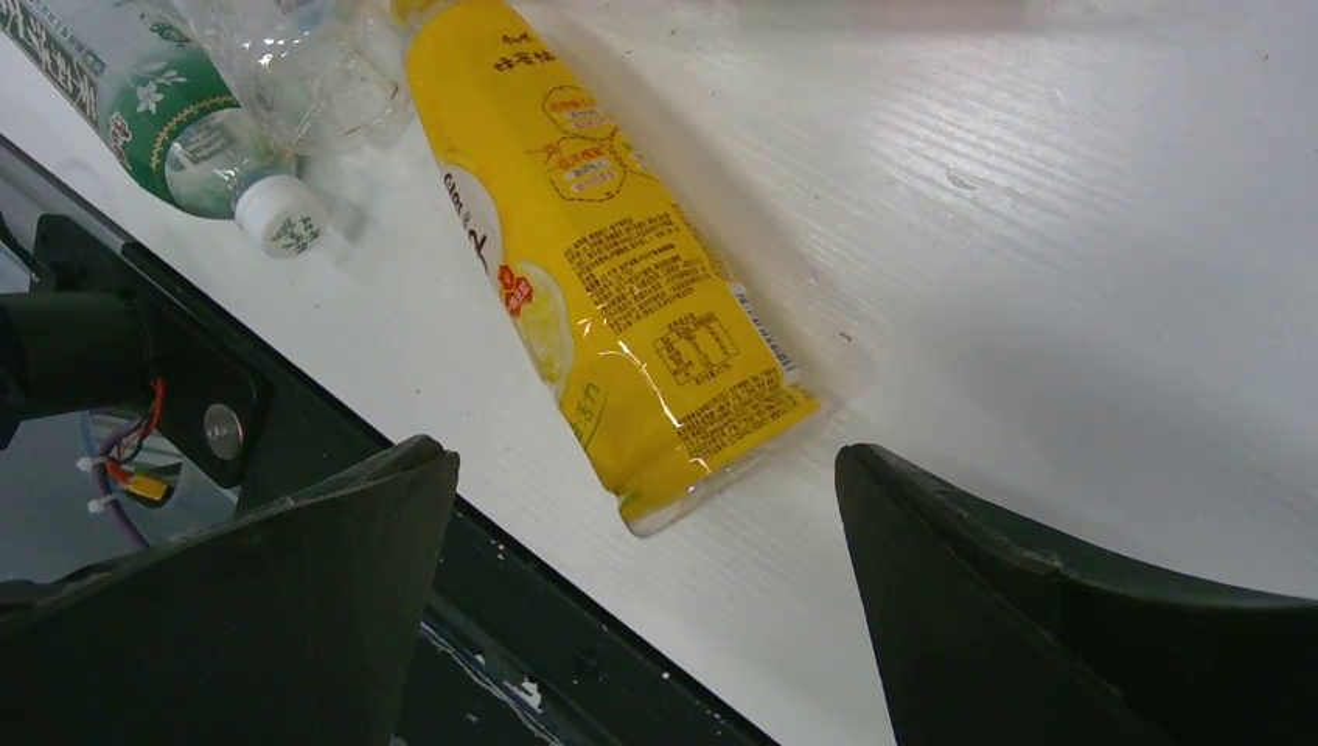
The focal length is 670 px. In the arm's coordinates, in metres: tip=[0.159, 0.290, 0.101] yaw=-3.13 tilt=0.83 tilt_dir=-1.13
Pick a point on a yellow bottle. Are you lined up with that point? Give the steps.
Yellow bottle: pixel (622, 296)
Where the gripper would land, going straight down: (680, 431)
Offset right in the image ~ -0.020 m
Offset up in the image ~ 0.033 m
Image right, in the arm's axes = (cos(yaw), sin(yaw)) = (cos(-3.13), sin(-3.13)) = (-1.000, -0.012)
Image up, in the arm's axes = (-sin(yaw), cos(yaw)) = (0.012, -1.000)
Move = offset right * image right + offset up * image up = -0.020 * (-1.000, -0.012) + 0.033 * (0.012, -1.000) = (0.020, -0.033) m
Target = tip + move = (0.159, 0.290) + (0.020, -0.033) = (0.179, 0.257) m
Distance to move = sqrt(0.020**2 + (-0.033)**2) = 0.039 m
Lined up (within 0.02 m)? 0.039 >= 0.02, so no
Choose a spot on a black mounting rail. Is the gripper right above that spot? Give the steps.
Black mounting rail: pixel (512, 653)
Where the gripper would land, going straight down: (680, 431)
Offset right in the image ~ -0.109 m
Offset up in the image ~ -0.129 m
Image right, in the arm's axes = (cos(yaw), sin(yaw)) = (cos(-3.13), sin(-3.13)) = (-1.000, -0.012)
Image up, in the arm's axes = (-sin(yaw), cos(yaw)) = (0.012, -1.000)
Move = offset right * image right + offset up * image up = -0.109 * (-1.000, -0.012) + (-0.129) * (0.012, -1.000) = (0.107, 0.130) m
Target = tip + move = (0.159, 0.290) + (0.107, 0.130) = (0.266, 0.420) m
Distance to move = sqrt(0.107**2 + 0.130**2) = 0.168 m
Lined up (within 0.02 m)? 0.168 >= 0.02, so no
